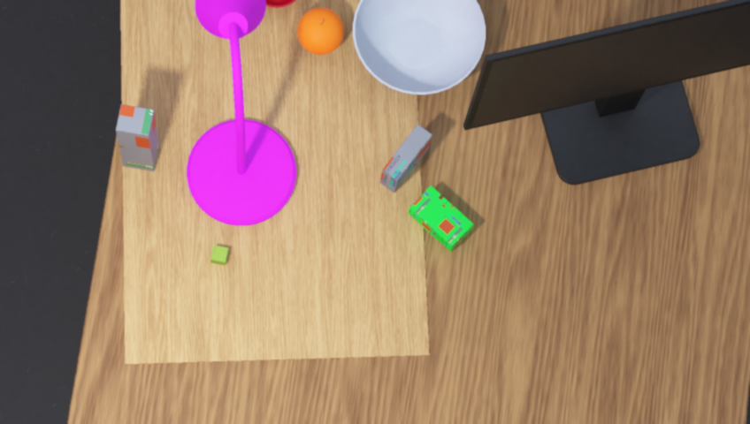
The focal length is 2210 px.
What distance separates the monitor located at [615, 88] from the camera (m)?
3.11 m
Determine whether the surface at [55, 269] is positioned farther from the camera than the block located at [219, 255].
yep
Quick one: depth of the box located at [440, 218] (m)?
3.20 m
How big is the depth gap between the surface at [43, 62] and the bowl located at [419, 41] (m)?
0.64 m
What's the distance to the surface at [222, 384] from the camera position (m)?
3.16 m
